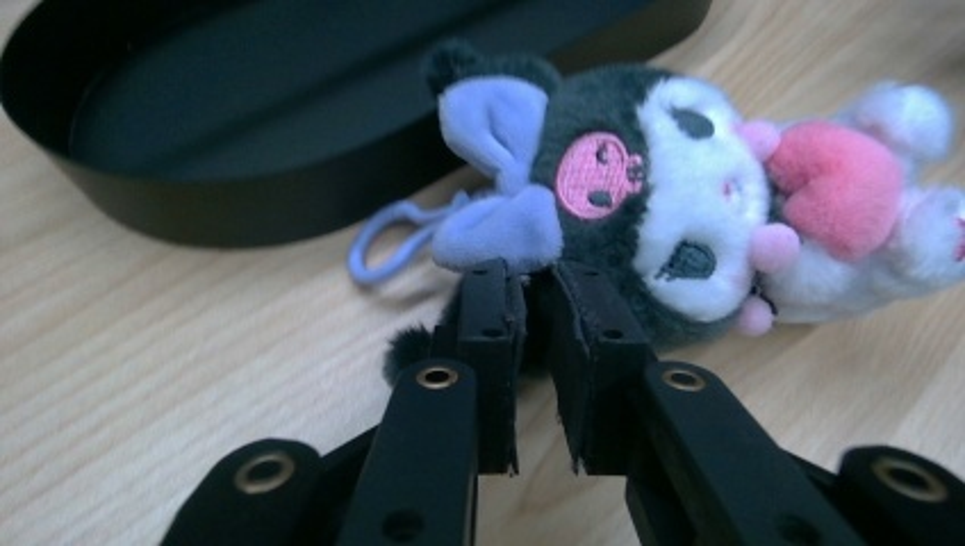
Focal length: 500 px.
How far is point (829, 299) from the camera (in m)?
0.098
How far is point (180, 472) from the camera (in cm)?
11.7
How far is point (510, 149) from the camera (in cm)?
10.5
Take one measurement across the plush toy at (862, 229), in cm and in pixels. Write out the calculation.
True size ≈ 4.3 cm
Edges: (862, 96), (862, 312)
Size in pixels = 312 - 96 = 216 px
